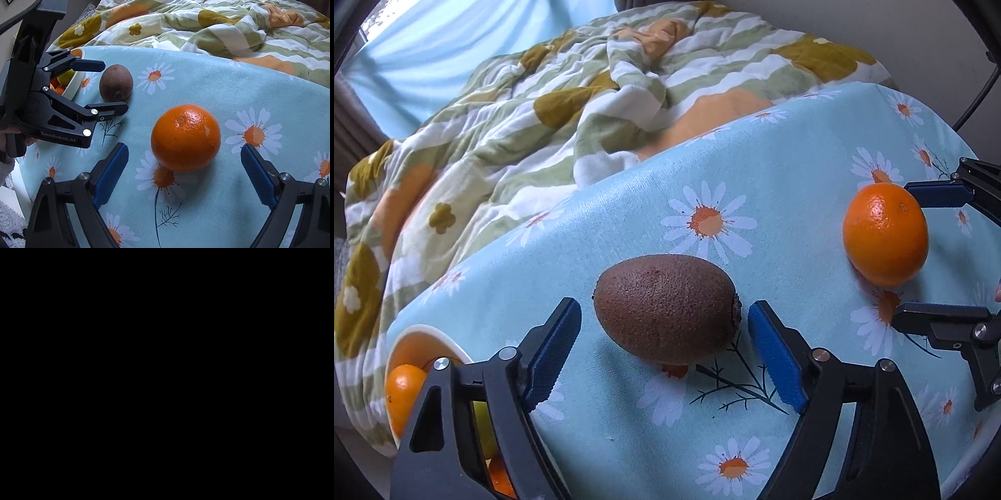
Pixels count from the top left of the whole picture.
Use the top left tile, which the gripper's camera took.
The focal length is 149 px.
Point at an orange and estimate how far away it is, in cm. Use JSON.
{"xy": [185, 137], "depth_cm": 10.3}
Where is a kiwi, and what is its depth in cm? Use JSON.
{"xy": [116, 82], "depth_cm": 16.7}
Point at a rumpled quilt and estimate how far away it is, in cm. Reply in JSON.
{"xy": [207, 19], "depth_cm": 50.9}
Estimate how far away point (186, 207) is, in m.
0.11
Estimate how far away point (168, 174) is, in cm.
13.1
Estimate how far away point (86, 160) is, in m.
0.15
